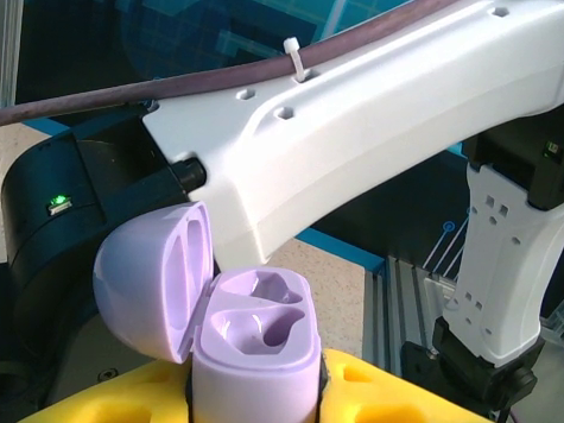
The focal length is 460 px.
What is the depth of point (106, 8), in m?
0.716
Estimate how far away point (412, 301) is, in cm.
67.5
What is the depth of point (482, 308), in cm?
35.9
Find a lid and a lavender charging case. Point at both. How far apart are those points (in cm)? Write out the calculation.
Lid: pixel (146, 283), depth ≈ 7.2 cm
Lavender charging case: pixel (254, 390), depth ≈ 6.4 cm
Gap in the image plane ≈ 2.2 cm
Depth gap = 7.2 − 6.4 = 0.8 cm
Total distance = √(gap in the image plane² + depth gap²) = √(2.2² + 0.8²) = 2.3 cm
